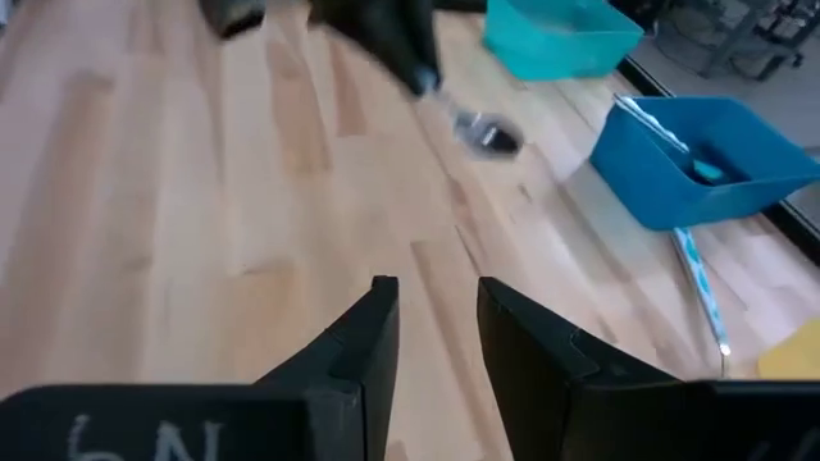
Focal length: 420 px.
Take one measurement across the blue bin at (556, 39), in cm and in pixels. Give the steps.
Physical size ≈ 20.1 cm
Opposite edges: (484, 40), (638, 40)
Apparent size = 638 − 484 = 154 px
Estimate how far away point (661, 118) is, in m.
0.453
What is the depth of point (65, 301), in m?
0.242
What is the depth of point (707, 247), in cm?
39.3
